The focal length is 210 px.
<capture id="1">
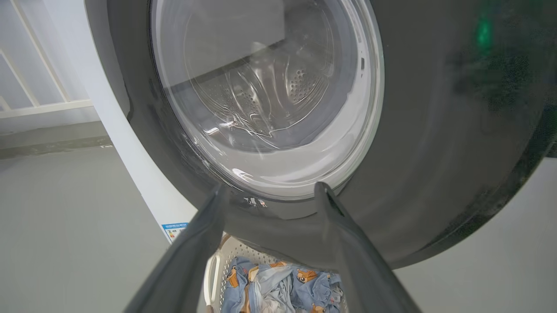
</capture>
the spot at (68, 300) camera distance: 49.3cm
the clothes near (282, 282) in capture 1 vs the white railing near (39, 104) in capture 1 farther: the white railing
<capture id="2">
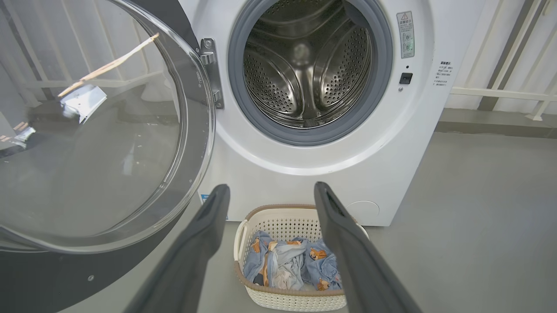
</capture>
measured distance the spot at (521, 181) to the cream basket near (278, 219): 101.2cm
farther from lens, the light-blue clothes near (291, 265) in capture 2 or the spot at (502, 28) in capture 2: the spot at (502, 28) in capture 2
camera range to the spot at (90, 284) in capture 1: 52.7cm
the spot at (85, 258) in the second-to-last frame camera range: 58.8cm
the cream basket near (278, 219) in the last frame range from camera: 58.6cm
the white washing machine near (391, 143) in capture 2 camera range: 48.2cm
